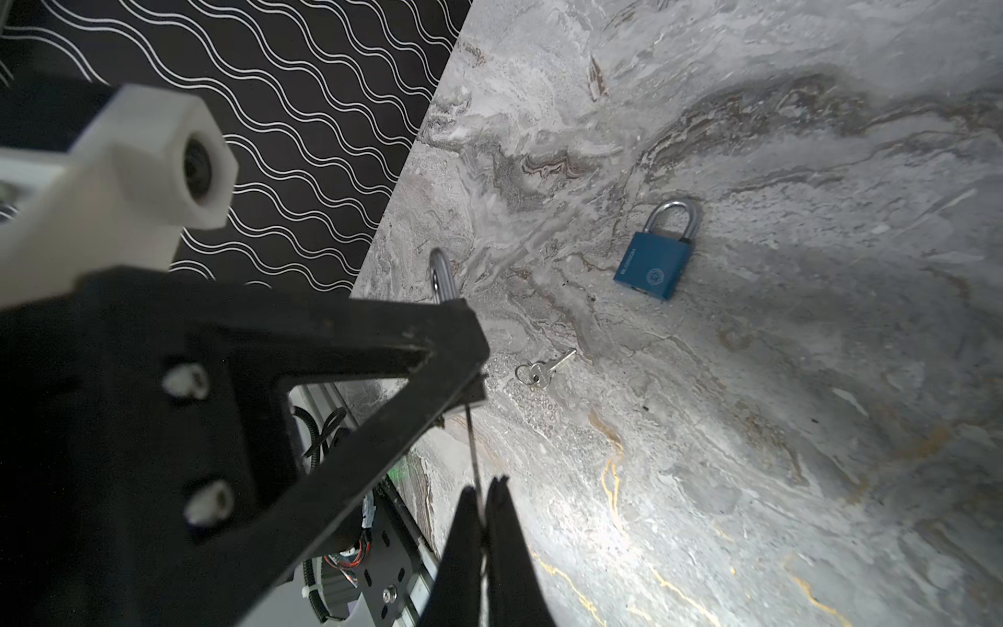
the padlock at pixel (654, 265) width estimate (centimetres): 4
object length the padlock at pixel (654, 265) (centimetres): 6
